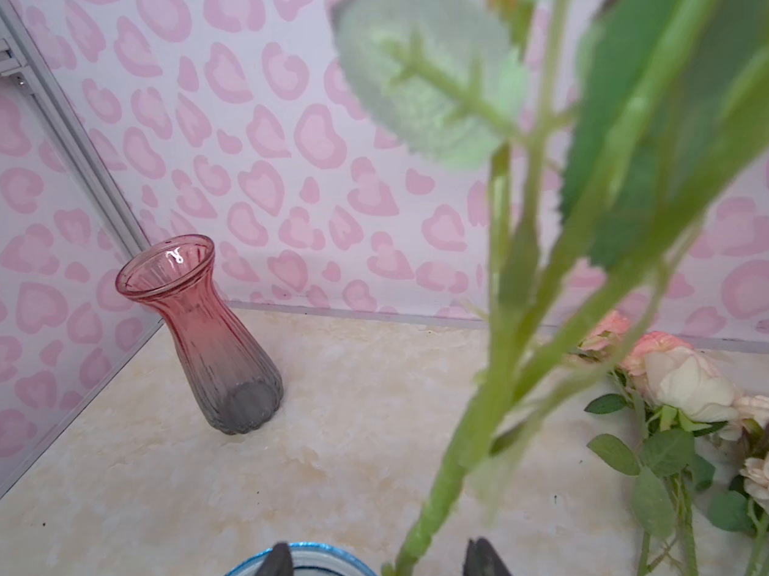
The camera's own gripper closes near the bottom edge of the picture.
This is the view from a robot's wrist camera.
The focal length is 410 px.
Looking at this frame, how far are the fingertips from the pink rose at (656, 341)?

~446 millimeters

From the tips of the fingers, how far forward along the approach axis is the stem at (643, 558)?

~158 millimeters

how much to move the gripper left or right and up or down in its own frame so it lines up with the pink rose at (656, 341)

Right by 296 millimeters; down by 116 millimeters

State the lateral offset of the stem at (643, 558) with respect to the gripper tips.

Right by 223 millimeters

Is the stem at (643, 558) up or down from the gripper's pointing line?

Down

